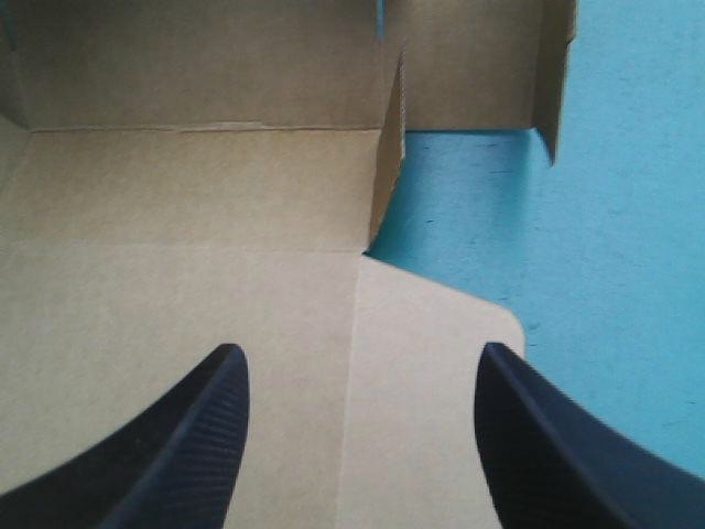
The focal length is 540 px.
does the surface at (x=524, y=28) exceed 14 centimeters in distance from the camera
yes

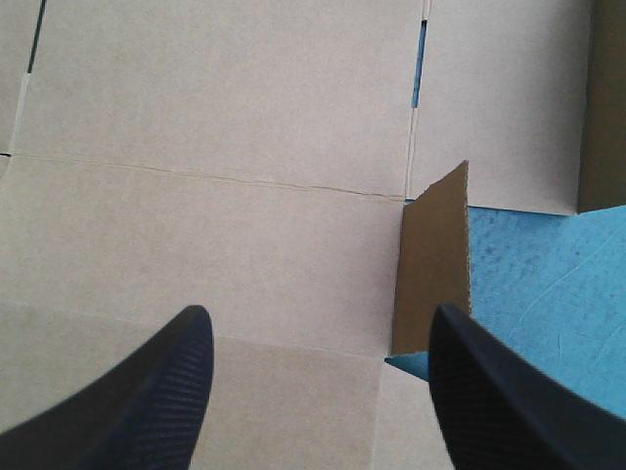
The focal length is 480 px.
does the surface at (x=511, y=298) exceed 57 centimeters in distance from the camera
no

